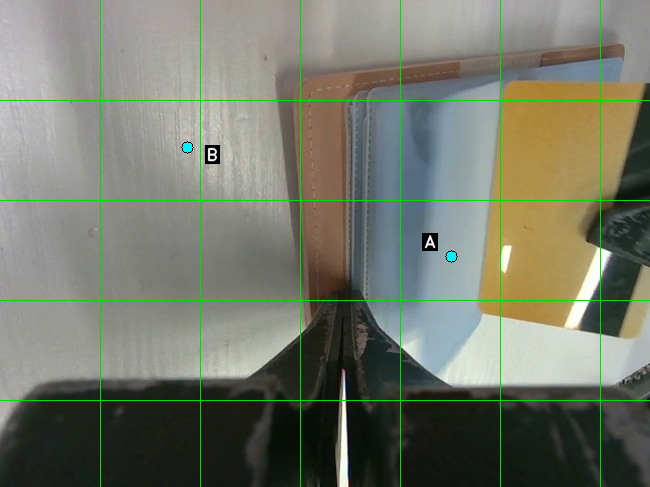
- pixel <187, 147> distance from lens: 10.9 centimeters
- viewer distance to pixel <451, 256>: 16.1 centimeters
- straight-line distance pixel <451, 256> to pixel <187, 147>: 10.0 centimeters
